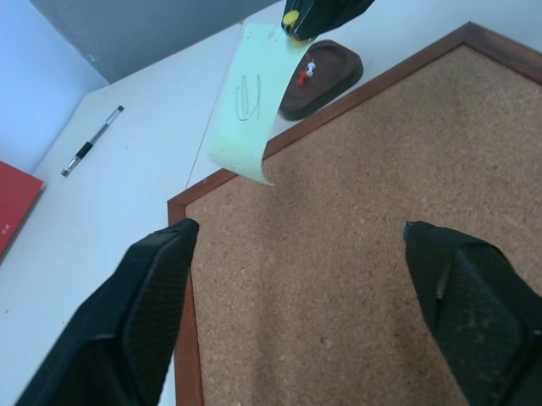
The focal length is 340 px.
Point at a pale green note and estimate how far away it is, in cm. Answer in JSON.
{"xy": [266, 59], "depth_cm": 14.8}
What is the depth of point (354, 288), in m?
0.179
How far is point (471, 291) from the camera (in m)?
0.067
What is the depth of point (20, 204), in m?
0.460
